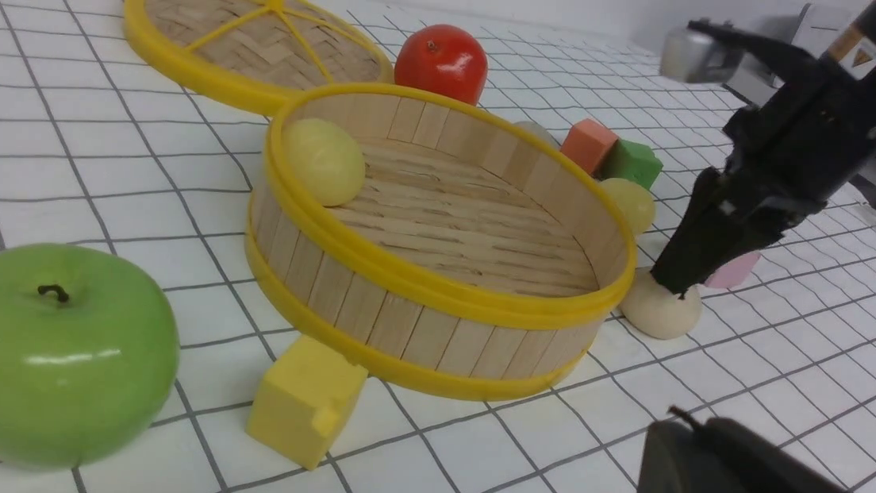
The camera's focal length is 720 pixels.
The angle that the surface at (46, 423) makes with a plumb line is 8 deg.
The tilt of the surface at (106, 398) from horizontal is 66 deg.
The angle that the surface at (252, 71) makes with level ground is 5 deg.
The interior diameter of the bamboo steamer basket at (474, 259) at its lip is 209 millimetres.
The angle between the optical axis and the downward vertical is 58 deg.
